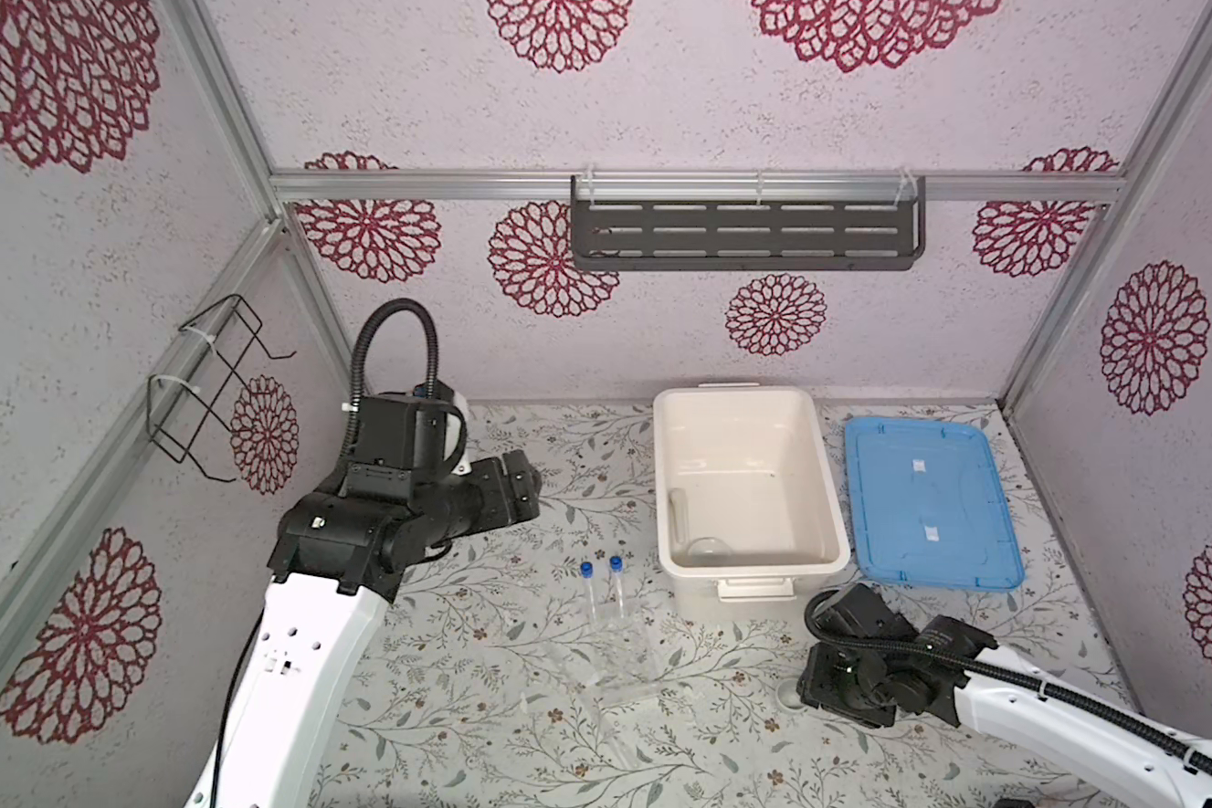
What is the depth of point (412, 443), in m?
0.519
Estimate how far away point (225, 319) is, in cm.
82.8
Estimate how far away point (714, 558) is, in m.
1.017
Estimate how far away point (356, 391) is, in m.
0.510
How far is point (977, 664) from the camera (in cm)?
56.1
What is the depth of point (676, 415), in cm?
103.3
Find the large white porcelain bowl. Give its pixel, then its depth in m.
(708, 550), 1.019 m
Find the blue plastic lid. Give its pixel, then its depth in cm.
(931, 507), 109.9 cm
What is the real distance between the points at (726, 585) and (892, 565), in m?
0.328
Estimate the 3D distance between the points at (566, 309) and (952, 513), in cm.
70.7
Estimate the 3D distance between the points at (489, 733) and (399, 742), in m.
0.113
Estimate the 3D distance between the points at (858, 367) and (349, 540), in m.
1.001
